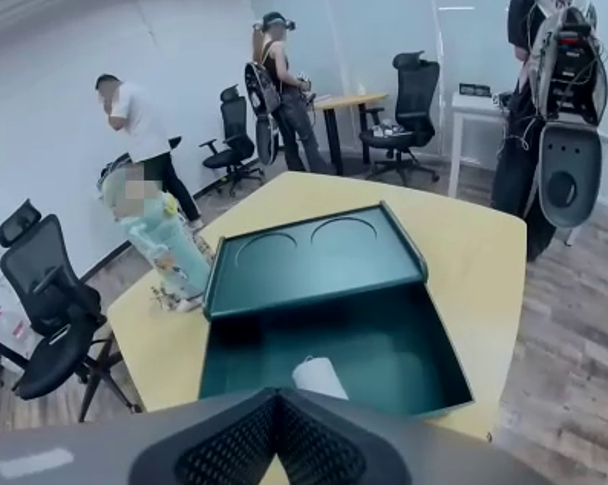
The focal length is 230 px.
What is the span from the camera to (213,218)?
7.282 ft

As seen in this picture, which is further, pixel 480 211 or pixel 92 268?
pixel 92 268

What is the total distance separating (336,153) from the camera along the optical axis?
2.275m

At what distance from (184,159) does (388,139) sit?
2.190 metres

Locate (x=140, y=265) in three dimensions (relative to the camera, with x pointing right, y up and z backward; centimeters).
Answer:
(-155.0, -18.4, -186.0)

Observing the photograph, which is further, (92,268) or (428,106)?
(92,268)

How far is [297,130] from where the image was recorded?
188.8 cm

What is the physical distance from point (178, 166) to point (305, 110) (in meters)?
1.607

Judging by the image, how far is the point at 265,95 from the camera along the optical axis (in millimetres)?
1623

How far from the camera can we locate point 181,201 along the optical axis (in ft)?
6.372

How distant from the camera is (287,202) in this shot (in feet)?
1.706

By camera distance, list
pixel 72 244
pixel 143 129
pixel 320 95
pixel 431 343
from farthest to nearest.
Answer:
pixel 320 95
pixel 72 244
pixel 143 129
pixel 431 343

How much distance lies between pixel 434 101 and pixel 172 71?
2714mm

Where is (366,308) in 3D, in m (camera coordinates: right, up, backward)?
(0.076, -0.077, -0.264)

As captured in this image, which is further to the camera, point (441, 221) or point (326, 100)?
point (326, 100)

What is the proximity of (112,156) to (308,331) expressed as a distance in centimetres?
270.8

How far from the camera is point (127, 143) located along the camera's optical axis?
1.474 metres

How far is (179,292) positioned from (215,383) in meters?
0.167

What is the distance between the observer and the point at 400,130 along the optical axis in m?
1.791

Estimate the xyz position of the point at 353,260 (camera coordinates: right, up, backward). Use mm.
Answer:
(53, -19, -245)

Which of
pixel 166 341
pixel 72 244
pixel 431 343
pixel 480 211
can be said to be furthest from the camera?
pixel 72 244

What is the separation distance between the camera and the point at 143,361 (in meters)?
0.251

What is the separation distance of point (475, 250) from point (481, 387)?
20.5 centimetres
